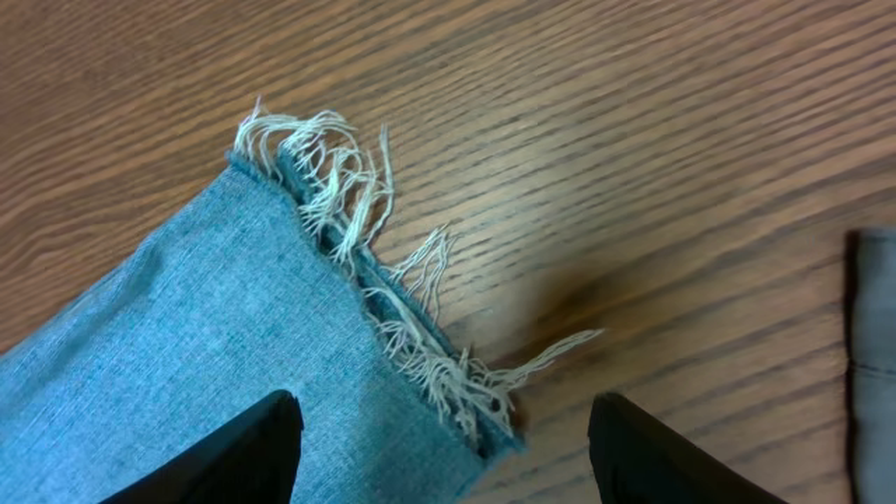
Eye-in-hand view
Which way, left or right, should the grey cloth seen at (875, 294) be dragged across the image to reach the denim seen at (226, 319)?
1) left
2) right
1) left
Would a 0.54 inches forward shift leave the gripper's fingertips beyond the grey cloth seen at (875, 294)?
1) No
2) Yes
1) No
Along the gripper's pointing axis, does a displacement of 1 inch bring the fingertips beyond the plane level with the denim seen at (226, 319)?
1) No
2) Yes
1) No
